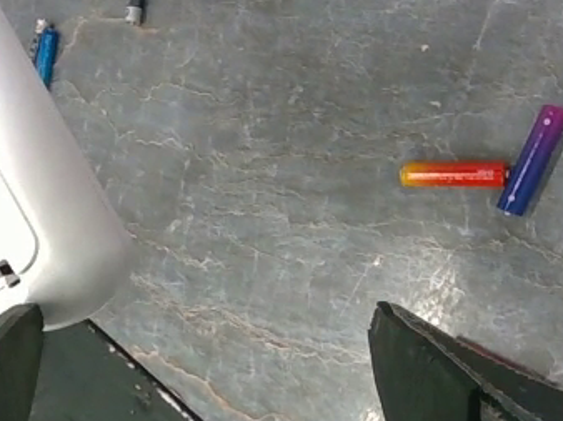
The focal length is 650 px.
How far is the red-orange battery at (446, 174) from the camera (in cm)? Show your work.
Real size: about 4.3 cm
Edge pixels: (400, 174), (508, 174)
Apparent size = 508 - 400 = 108 px
Depth = focal length * real size / apparent size = 650 * 4.3 / 108 = 25.9 cm
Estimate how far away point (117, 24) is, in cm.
41.4
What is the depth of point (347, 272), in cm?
30.3
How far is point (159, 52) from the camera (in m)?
0.389
